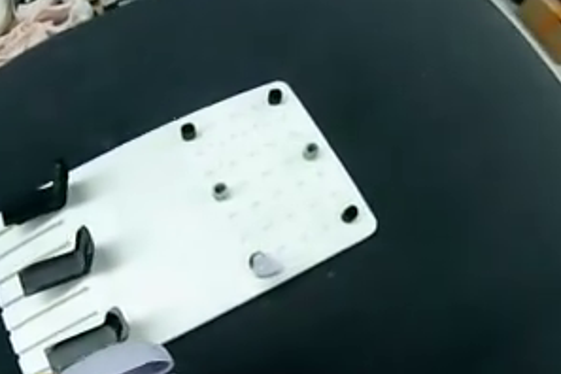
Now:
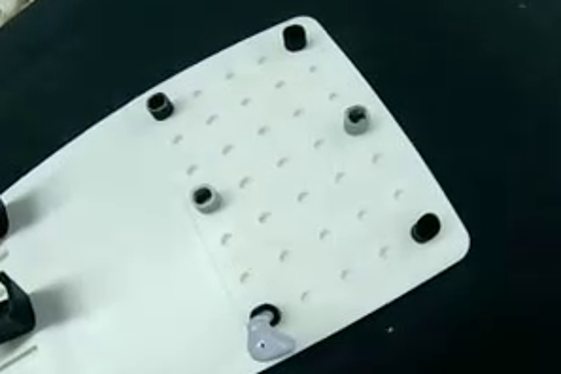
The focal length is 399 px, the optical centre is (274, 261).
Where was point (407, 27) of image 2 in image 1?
[344, 92]
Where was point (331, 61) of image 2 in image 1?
[297, 113]
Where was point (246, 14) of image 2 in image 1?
[240, 73]
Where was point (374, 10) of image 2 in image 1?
[324, 79]
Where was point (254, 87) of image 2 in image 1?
[248, 126]
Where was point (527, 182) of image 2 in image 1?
[415, 191]
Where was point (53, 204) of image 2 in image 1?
[105, 189]
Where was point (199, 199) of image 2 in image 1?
[217, 190]
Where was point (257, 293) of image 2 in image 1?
[252, 246]
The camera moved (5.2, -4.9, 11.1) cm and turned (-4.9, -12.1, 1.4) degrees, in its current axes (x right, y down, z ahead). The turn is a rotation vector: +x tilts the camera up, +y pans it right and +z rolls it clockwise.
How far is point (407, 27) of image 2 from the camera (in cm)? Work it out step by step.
Match in image 1: (344, 92)
Lens distortion: too large to triangulate
Depth ~ 19.8 cm
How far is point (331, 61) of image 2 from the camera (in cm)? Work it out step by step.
Match in image 1: (297, 113)
Lens distortion: too large to triangulate
Depth ~ 19.1 cm
